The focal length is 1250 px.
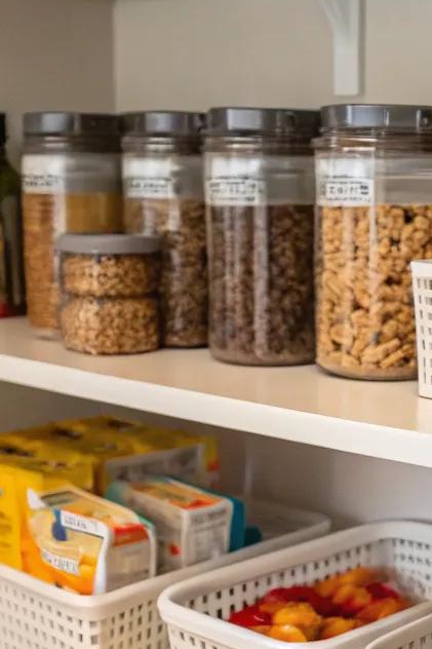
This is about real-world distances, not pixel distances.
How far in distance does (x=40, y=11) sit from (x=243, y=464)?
71 centimetres

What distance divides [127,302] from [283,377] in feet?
0.83

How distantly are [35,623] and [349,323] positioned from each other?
521 mm

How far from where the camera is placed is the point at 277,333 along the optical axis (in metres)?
1.31

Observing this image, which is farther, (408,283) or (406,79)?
(406,79)

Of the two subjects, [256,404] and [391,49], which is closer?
[256,404]

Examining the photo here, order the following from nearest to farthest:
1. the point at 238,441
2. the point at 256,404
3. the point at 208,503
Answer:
the point at 256,404 < the point at 208,503 < the point at 238,441

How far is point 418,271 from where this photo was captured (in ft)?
3.50

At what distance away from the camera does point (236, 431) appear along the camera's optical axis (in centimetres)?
181

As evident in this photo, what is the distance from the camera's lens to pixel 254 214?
51.8 inches

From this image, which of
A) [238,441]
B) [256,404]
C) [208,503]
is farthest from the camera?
[238,441]

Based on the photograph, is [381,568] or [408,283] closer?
[408,283]

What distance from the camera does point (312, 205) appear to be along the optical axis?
52.5 inches

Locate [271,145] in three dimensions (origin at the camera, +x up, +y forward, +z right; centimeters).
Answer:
(18, 131, 6)

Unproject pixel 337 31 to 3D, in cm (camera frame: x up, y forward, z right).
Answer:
(35, 153, 15)

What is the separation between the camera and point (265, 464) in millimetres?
1749

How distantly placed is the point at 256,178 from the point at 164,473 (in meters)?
0.46

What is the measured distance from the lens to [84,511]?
139cm

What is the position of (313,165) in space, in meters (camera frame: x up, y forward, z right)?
(0.17, 1.33, 0.10)

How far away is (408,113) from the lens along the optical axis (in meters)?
1.14

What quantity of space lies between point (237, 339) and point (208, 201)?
0.15m

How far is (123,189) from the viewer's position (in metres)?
1.57

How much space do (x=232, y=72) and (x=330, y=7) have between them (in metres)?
0.25
